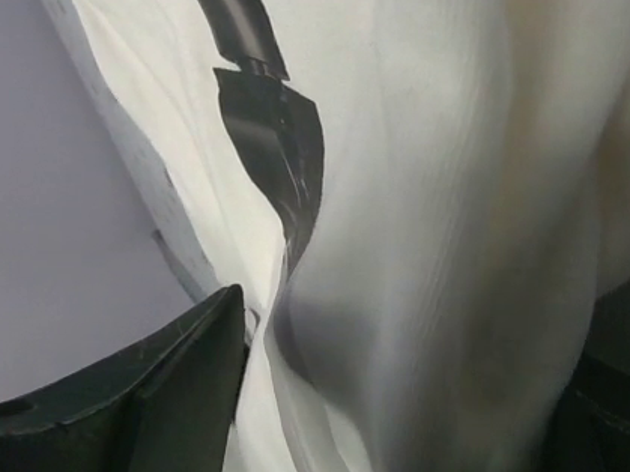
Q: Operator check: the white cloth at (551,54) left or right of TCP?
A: right
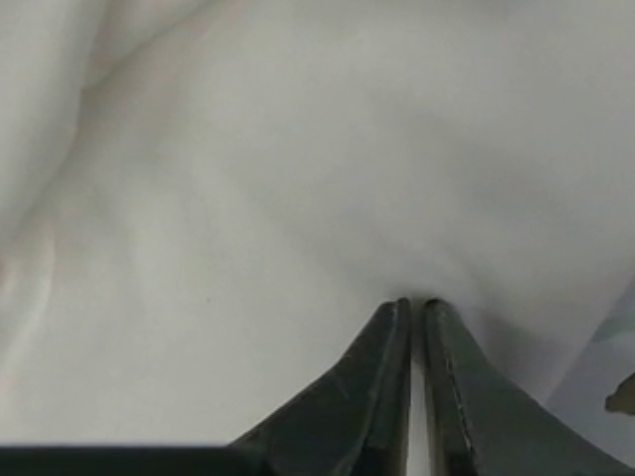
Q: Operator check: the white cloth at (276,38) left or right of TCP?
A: left
